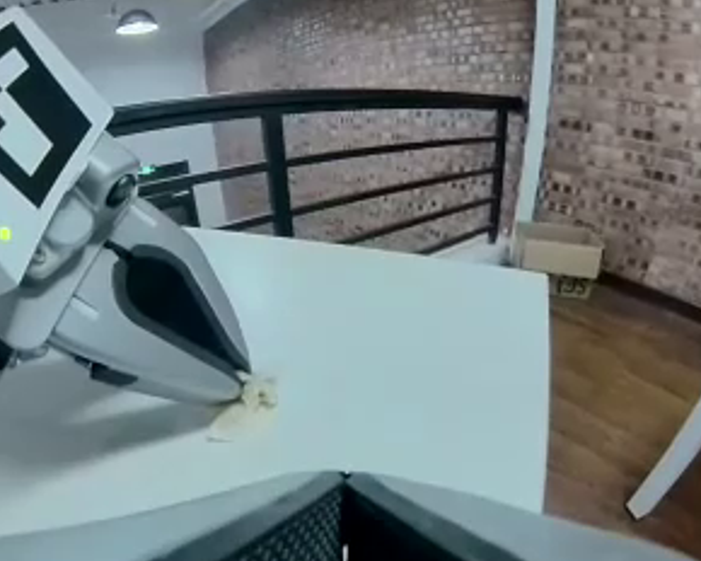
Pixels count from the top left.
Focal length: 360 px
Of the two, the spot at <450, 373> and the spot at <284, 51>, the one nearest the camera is the spot at <450, 373>.
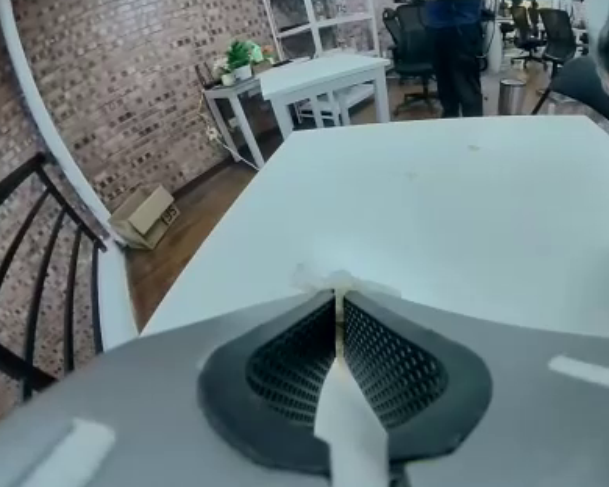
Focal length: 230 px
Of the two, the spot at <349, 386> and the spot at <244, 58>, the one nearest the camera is the spot at <349, 386>.
